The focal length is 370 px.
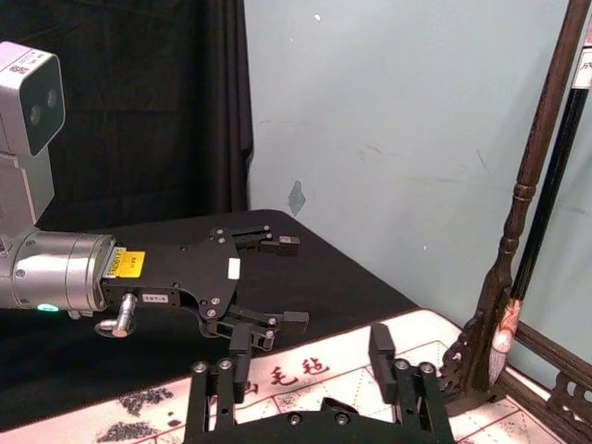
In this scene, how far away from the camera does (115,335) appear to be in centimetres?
25.5

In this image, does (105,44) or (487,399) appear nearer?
(487,399)

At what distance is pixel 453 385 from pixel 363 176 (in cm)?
32.6

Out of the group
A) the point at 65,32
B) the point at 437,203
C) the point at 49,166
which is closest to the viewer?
the point at 49,166

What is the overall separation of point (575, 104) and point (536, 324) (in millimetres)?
239

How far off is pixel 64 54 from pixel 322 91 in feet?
1.68

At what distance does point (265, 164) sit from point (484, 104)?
53.1 cm

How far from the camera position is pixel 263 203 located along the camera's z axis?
873mm

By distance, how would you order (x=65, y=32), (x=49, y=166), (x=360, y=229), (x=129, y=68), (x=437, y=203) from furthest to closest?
(x=129, y=68) > (x=65, y=32) > (x=360, y=229) > (x=437, y=203) > (x=49, y=166)

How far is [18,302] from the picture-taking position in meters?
0.26

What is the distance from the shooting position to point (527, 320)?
1.168 ft

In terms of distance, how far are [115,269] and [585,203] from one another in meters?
0.38

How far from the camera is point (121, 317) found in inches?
10.18

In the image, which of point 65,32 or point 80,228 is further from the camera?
point 80,228

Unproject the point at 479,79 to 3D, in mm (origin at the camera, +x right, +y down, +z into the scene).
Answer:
(192, -148, 373)

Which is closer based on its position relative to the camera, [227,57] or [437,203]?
[437,203]

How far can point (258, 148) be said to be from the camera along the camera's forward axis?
2.796 ft

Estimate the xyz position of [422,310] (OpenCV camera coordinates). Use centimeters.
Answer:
(16.0, 11.0, 45.2)

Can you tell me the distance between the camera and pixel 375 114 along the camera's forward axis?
0.51 m

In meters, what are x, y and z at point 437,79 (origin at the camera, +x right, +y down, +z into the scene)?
(0.165, -0.164, 0.416)

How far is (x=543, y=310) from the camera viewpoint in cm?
34.3

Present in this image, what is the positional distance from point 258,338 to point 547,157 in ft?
0.88

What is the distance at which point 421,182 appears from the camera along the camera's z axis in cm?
45.6
